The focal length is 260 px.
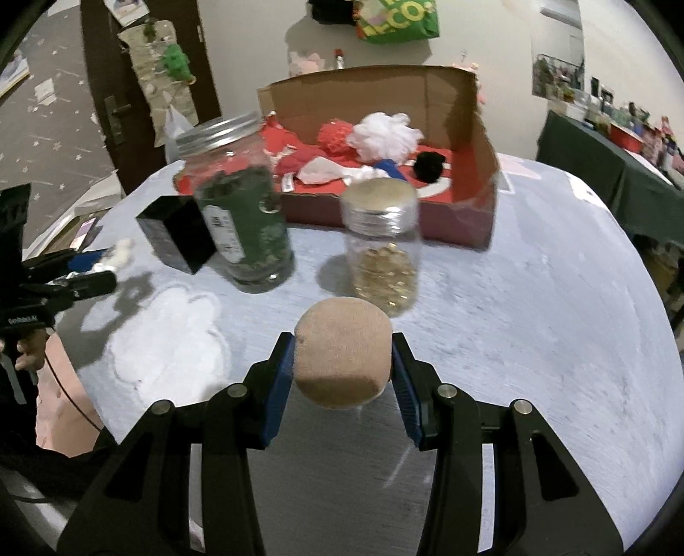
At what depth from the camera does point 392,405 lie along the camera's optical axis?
0.404 feet

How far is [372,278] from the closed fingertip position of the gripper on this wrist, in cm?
4.2

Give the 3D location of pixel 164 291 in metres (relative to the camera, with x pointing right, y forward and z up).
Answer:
(-0.170, 0.215, -0.017)

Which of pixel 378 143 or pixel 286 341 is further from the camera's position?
pixel 378 143

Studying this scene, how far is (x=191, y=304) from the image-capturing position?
197mm

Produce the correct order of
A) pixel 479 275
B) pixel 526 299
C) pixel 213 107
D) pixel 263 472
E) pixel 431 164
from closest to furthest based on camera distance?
pixel 263 472
pixel 526 299
pixel 479 275
pixel 431 164
pixel 213 107

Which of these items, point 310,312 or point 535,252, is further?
point 535,252

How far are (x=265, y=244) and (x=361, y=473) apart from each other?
150mm

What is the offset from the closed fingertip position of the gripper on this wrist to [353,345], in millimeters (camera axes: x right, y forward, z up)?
(5, -25, 7)

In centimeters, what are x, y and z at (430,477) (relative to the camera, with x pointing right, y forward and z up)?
(4.3, 9.1, -9.6)

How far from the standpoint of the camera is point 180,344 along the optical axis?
16.8 cm

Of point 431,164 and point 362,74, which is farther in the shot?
point 362,74

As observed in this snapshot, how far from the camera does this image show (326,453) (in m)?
0.108

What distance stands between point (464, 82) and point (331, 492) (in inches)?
18.24

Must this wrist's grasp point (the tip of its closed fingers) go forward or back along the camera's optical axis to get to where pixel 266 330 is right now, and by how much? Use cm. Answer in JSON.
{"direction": "forward", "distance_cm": 4.0}

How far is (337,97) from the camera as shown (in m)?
0.373

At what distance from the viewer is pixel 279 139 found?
16.65 inches

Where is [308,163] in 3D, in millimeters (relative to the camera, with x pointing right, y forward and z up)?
(-39, 309, 137)

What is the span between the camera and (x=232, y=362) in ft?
0.502

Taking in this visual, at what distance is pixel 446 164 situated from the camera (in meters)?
0.327

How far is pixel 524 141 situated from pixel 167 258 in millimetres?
1400

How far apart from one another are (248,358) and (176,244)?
127 mm

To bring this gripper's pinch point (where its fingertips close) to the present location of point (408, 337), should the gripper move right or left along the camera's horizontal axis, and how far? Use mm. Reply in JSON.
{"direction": "right", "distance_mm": 40}

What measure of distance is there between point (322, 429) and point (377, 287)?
0.085 meters

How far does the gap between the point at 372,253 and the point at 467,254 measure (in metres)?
0.104

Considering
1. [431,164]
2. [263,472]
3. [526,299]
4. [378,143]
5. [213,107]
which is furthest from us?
[213,107]

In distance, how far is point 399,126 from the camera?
30.7cm
